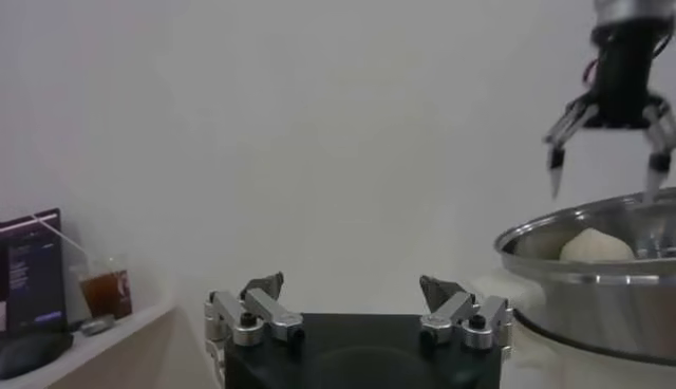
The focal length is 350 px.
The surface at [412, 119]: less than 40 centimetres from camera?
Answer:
No.
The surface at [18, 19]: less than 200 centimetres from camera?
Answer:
Yes.
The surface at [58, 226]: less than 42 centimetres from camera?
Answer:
No.
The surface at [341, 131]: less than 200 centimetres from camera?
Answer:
Yes.
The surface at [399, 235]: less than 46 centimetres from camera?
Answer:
No.
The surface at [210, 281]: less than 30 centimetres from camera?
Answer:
No.
